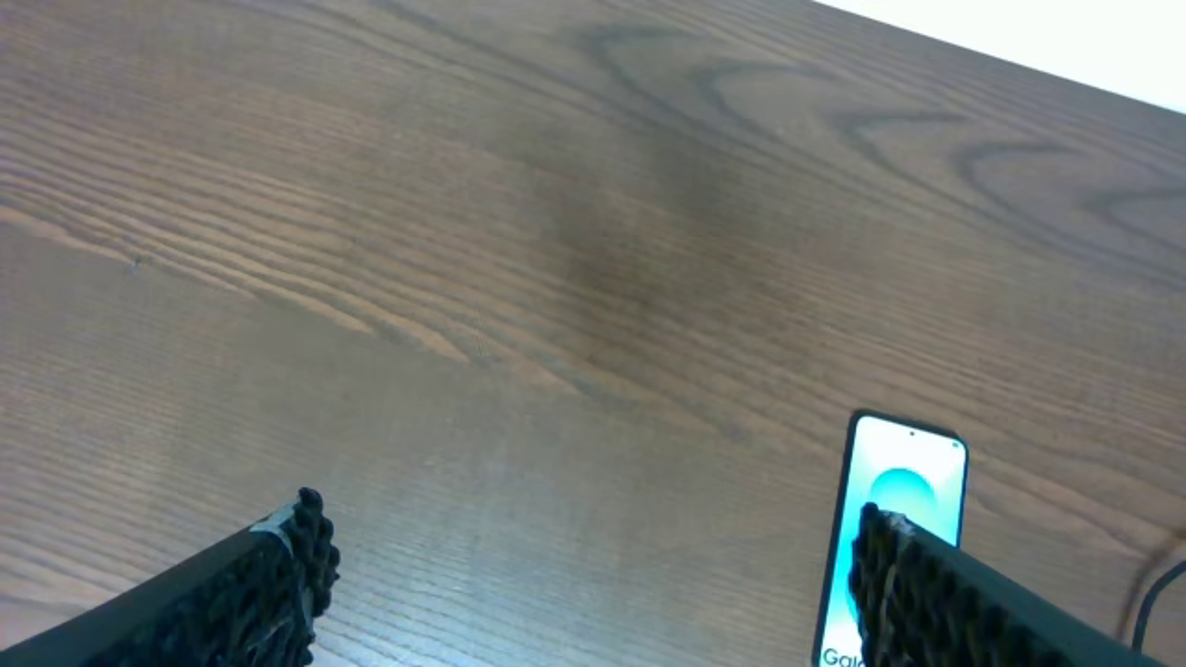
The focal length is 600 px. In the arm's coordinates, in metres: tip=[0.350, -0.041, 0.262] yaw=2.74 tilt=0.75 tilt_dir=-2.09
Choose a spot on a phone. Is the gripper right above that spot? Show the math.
Phone: pixel (903, 473)
Spot straight below the gripper: (546, 520)
Offset right in the picture ≈ 0.219 m
Offset up in the picture ≈ 0.029 m
Picture right, in the arm's axes = (cos(yaw), sin(yaw)) = (cos(2.74), sin(2.74)) = (-0.920, 0.391)
Picture up, in the arm's axes = (-sin(yaw), cos(yaw)) = (-0.391, -0.920)
Move = offset right × picture right + offset up × picture up = 0.219 × (-0.920, 0.391) + 0.029 × (-0.391, -0.920) = (-0.213, 0.059) m
Goal = tip + move = (0.350, -0.041) + (-0.213, 0.059) = (0.137, 0.018) m
Distance to move = √((-0.213)² + 0.059²) = 0.221 m
Lined up (within 0.02 m)? 0.221 ≥ 0.02, so no
